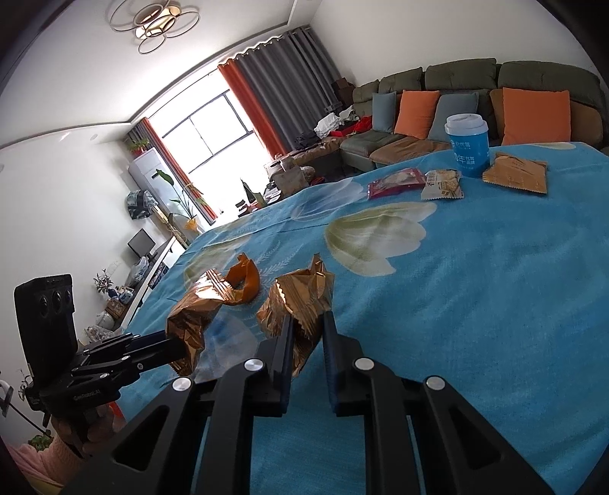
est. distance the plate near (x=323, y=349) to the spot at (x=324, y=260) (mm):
Plate not found.
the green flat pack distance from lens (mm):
Not in frame.
the spot at (x=165, y=88) depth (mm):
2198
line length the spot at (x=348, y=262) to the spot at (x=252, y=237) (mm):
216
blue paper cup visible:
Yes.
